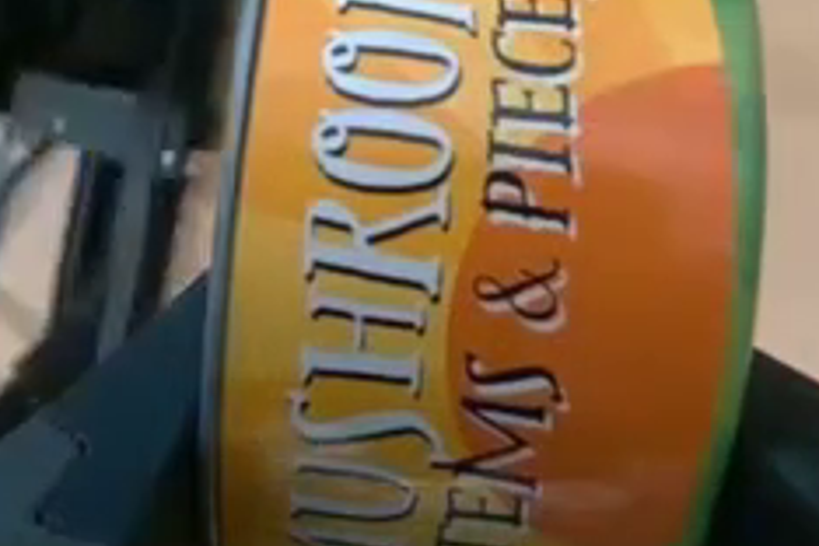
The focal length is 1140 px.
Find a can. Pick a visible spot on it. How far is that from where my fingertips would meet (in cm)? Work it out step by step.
Where the fingertips would meet: pixel (417, 311), depth ≈ 10.9 cm
Can: pixel (484, 271), depth ≈ 7.0 cm
Ahead = object depth − fingertip depth = 7.0 − 10.9 = -3.9 cm
Right of the fingertips ≈ 0.0 cm
Down from the fingertips ≈ -0.9 cm
Distance = √(ahead² + right² + down²) = √((-3.9)² + 0.0² + (-0.9)²) = 4.0 cm
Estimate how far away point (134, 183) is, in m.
0.57
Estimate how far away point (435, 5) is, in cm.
7.4
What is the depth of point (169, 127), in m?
0.54
